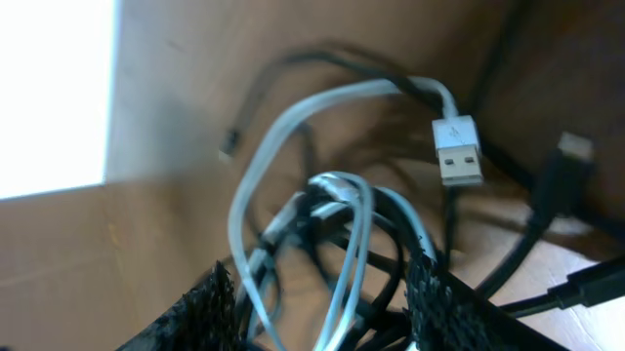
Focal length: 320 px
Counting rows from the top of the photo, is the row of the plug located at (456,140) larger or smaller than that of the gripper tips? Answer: smaller
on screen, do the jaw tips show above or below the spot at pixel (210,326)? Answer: above
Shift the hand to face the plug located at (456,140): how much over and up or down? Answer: 2 inches right, 1 inch up
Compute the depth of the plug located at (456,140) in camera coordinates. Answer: 5 inches
